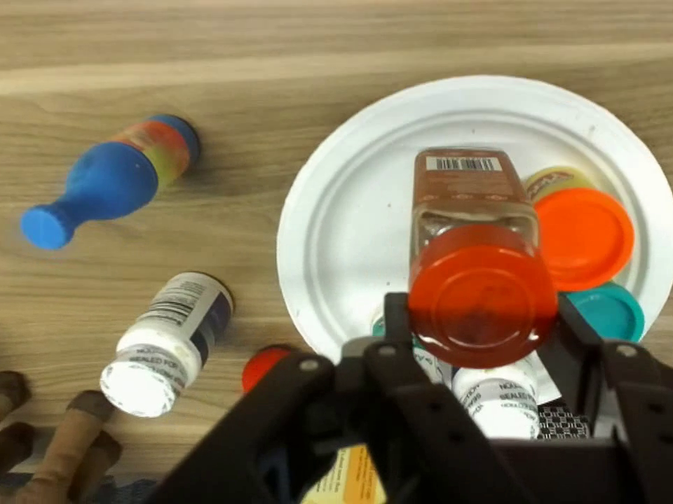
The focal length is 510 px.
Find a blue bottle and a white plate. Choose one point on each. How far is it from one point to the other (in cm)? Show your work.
Blue bottle: at (136, 163), depth ≈ 22.8 cm
White plate: at (512, 114), depth ≈ 24.9 cm
Difference in the image plane ≈ 17.4 cm
Depth difference = 24.9 - 22.8 = 2.1 cm
Distance = sqrt(difference in the image plane^2 + depth difference^2) = sqrt(17.4^2 + 2.1^2) = 17.5 cm
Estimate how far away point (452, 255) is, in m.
0.146
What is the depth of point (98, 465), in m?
0.393
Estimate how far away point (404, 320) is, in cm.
14.4
